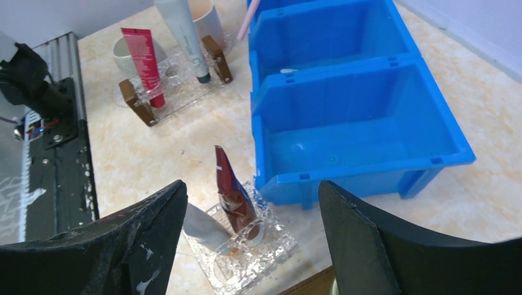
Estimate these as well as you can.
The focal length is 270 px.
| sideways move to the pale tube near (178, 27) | Left 12.7cm. |
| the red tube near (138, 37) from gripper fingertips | 37.3cm. |
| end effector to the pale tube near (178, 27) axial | 34.2cm. |
